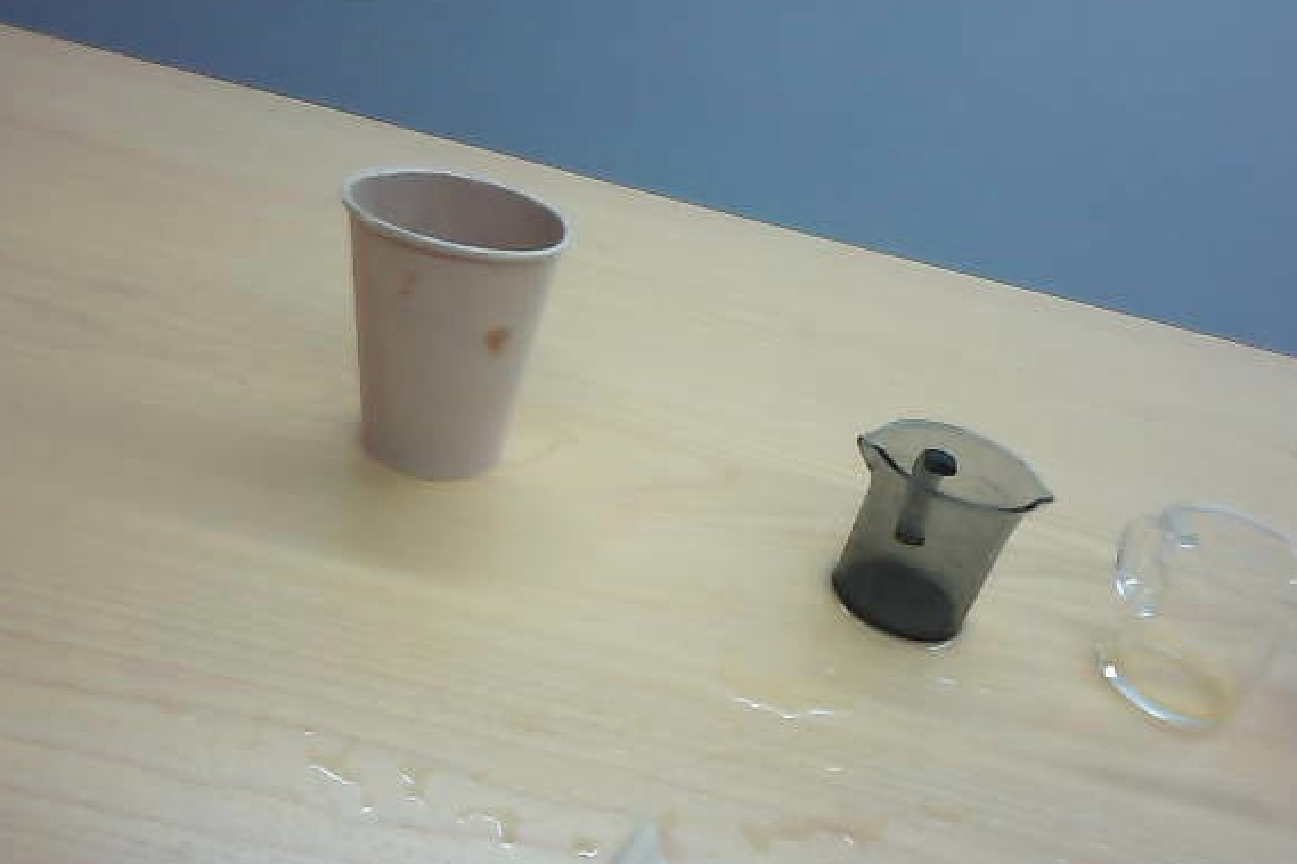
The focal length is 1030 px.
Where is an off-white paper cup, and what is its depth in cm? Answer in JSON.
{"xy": [454, 251], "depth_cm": 32.5}
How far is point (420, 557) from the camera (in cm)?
34.3
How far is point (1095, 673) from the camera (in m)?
0.380
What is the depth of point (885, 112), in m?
0.702
